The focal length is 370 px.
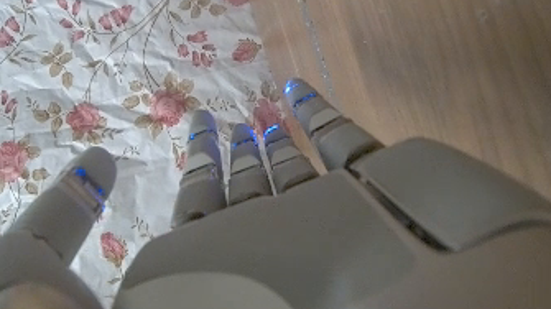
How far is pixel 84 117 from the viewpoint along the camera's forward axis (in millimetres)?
515

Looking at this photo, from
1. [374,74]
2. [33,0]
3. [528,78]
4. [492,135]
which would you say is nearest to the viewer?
[528,78]

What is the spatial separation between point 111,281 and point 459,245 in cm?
53.9

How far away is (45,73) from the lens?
1.685 feet

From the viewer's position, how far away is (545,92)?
124mm

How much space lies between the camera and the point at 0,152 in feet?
1.61

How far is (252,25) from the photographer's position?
1.863 feet

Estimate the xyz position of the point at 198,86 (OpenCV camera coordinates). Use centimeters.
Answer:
(-12.0, -9.7, 54.4)

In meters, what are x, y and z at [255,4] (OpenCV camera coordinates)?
(-0.031, -0.201, 0.513)

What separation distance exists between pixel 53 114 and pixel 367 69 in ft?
1.55

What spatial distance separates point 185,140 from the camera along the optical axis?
53.3cm

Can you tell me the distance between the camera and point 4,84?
50.5cm

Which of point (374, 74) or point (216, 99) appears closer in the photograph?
point (374, 74)

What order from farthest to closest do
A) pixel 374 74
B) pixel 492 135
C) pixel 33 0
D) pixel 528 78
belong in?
pixel 33 0 > pixel 374 74 > pixel 492 135 > pixel 528 78

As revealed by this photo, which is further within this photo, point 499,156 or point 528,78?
point 499,156

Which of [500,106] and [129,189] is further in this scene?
[129,189]

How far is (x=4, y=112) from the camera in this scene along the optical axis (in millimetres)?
499

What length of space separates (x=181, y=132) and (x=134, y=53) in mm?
134

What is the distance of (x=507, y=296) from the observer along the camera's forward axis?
0.05m

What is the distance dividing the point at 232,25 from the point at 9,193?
1.307 ft

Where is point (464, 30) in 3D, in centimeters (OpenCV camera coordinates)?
(7.0, -4.4, 14.5)

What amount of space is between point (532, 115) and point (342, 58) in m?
0.15

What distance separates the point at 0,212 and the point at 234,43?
409 mm
